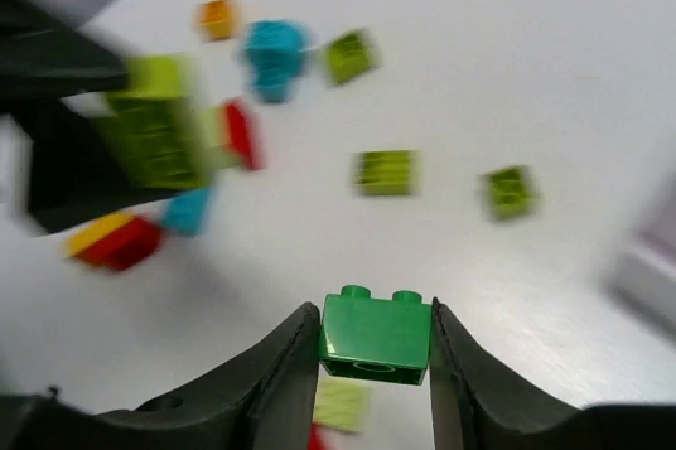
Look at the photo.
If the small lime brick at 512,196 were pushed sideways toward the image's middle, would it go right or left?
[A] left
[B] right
A
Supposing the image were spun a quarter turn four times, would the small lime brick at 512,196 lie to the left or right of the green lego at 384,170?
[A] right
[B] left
A
